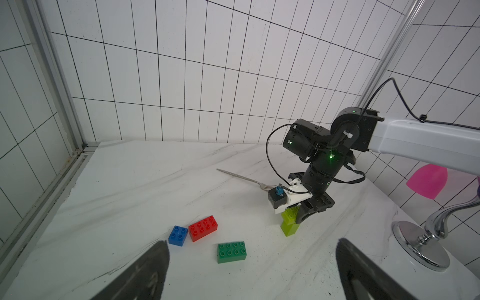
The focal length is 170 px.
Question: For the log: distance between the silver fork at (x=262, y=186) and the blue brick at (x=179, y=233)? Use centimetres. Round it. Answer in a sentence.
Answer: The Euclidean distance from the silver fork at (x=262, y=186) to the blue brick at (x=179, y=233) measures 29 centimetres.

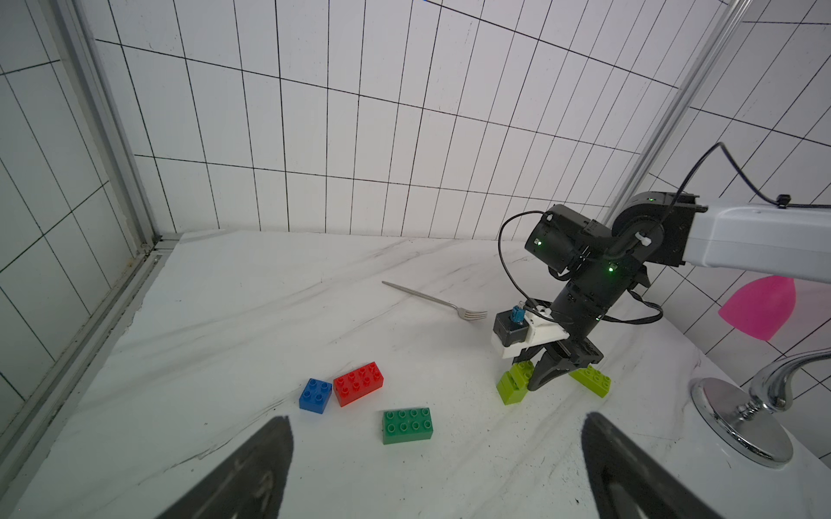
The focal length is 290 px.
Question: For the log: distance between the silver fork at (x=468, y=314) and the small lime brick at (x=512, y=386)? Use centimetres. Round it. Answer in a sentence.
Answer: The Euclidean distance from the silver fork at (x=468, y=314) to the small lime brick at (x=512, y=386) measures 16 centimetres.

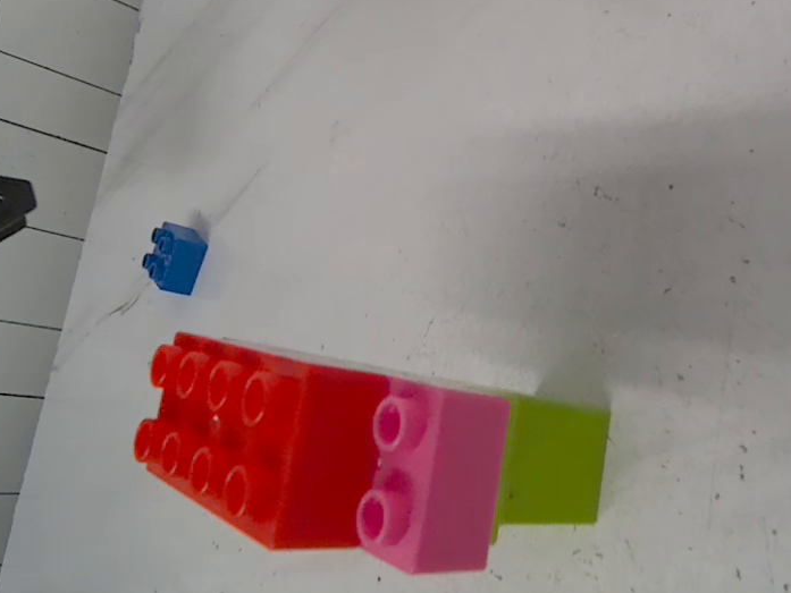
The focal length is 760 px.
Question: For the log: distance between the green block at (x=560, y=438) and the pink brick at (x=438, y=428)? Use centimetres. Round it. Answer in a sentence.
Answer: The Euclidean distance from the green block at (x=560, y=438) to the pink brick at (x=438, y=428) measures 8 centimetres.

